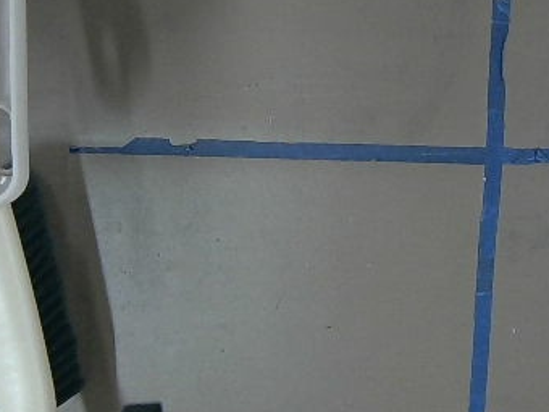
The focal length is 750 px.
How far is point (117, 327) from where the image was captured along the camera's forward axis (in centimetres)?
47.8

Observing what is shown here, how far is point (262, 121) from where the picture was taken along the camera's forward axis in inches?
17.24

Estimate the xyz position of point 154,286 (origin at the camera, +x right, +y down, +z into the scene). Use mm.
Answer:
(-73, 49, 470)

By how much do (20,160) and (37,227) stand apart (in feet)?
0.30

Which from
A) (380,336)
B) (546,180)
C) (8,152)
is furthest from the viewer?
(380,336)

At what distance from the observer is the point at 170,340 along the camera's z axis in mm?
477

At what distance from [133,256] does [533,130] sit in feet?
0.82

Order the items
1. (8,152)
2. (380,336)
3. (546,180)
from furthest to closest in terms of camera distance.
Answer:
1. (380,336)
2. (546,180)
3. (8,152)

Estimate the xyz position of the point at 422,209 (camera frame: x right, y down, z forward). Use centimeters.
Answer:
(8.7, 0.2, 44.1)

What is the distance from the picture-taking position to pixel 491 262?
44.5 centimetres

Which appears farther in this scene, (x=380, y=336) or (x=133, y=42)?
(x=380, y=336)

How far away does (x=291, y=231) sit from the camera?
45.3cm

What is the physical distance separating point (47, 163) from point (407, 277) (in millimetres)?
225

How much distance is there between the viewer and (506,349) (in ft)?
1.50

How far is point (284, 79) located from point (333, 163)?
5.7cm

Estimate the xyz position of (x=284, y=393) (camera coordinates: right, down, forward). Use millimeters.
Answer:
(7, 116, 479)

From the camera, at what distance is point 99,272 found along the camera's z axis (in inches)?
18.52

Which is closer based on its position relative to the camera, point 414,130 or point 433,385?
point 414,130

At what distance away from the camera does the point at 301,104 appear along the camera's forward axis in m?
0.43

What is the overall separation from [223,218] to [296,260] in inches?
1.98

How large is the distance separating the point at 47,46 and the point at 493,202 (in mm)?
275

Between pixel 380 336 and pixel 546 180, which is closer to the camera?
pixel 546 180

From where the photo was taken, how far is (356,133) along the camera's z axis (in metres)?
0.43
